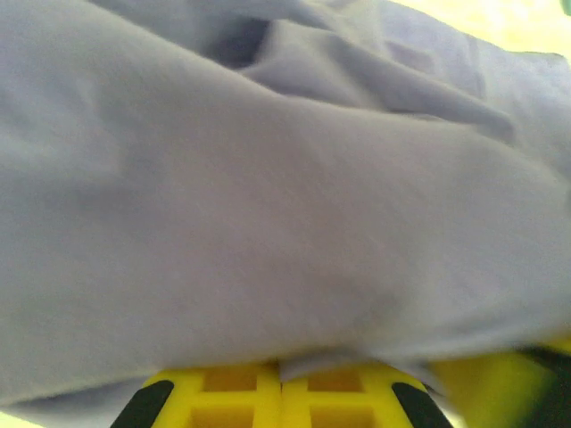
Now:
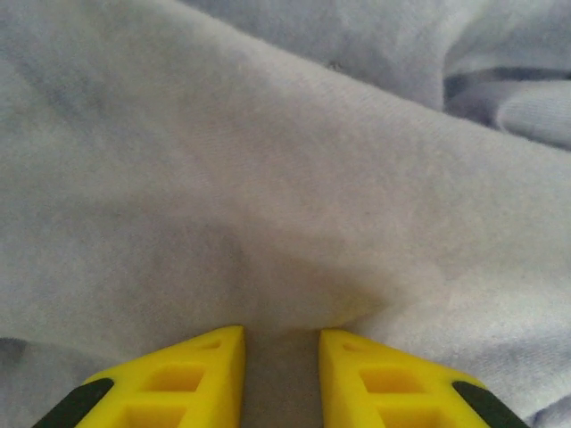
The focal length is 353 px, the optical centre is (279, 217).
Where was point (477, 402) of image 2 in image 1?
on the gripper
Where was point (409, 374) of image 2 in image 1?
on the gripper
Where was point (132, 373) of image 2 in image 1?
on the gripper
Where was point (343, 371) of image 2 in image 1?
on the gripper
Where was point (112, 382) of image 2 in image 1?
on the gripper
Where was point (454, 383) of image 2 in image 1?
on the gripper
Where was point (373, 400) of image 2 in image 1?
on the gripper
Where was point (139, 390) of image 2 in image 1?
on the gripper
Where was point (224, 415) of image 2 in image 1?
on the gripper
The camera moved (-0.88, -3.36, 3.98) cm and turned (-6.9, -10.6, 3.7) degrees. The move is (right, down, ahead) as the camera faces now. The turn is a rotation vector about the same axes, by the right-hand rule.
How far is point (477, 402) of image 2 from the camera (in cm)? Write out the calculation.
In image 1: it moves with the camera, so can't triangulate
Estimated depth: about 5.8 cm
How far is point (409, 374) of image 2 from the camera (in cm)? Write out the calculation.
In image 1: it moves with the camera, so can't triangulate
Estimated depth: about 6.9 cm
